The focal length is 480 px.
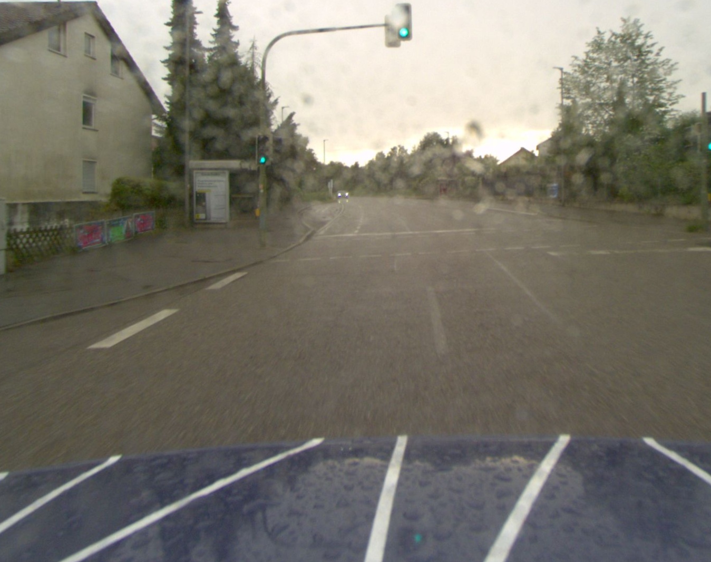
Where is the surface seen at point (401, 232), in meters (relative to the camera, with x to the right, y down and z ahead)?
(1.80, -1.82, 17.53)

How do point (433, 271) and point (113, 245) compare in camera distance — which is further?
point (113, 245)

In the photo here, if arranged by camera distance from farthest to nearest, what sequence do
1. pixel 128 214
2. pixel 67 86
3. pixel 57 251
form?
1. pixel 67 86
2. pixel 128 214
3. pixel 57 251

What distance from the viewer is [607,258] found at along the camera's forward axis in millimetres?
9634

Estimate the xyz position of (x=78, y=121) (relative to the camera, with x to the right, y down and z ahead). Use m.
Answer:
(-11.30, -6.67, 20.24)

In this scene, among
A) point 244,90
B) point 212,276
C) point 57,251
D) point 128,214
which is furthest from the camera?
point 244,90

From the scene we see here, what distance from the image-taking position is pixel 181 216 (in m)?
19.1

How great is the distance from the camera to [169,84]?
93.7 feet

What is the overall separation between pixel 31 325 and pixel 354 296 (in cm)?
448

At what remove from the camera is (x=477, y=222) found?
63.6ft

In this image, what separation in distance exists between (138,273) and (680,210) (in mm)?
17901

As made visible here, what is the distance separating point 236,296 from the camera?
8413 mm

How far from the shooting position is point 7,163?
17236 mm

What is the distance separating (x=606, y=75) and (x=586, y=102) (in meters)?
3.14

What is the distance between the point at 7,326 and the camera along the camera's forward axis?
23.9 feet

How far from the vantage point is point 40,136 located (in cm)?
1847

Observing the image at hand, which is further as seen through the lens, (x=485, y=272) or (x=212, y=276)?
(x=212, y=276)

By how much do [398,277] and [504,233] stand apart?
7.13 m

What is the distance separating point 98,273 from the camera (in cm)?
1059

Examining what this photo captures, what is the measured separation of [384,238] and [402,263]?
5.70 m

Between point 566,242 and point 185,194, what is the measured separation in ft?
48.7

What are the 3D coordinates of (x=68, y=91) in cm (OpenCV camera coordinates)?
(-1140, -764, 1949)

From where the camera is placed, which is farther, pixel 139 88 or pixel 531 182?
pixel 531 182
